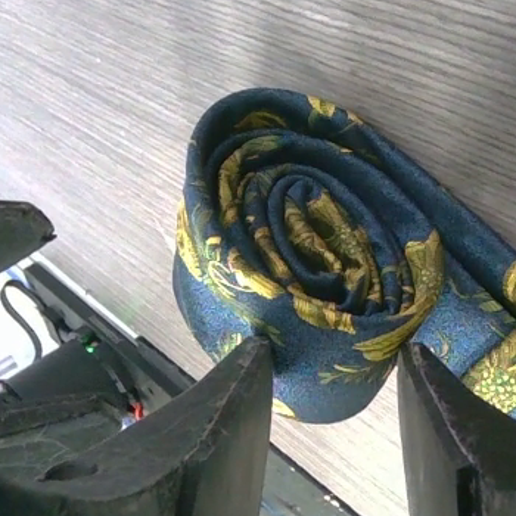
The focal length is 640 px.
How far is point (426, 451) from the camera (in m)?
0.093
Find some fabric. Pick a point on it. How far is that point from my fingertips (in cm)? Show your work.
Where the fingertips would meet: pixel (333, 355), depth ≈ 14.9 cm
Fabric: pixel (338, 261), depth ≈ 14.8 cm
Forward = object depth - fingertip depth = 14.8 - 14.9 = -0.1 cm
Right of the fingertips ≈ 0.1 cm
Down from the fingertips ≈ -2.2 cm
Total distance = sqrt(forward^2 + right^2 + down^2) = sqrt((-0.1)^2 + 0.1^2 + (-2.2)^2) = 2.2 cm
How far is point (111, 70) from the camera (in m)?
0.240
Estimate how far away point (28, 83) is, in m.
0.301
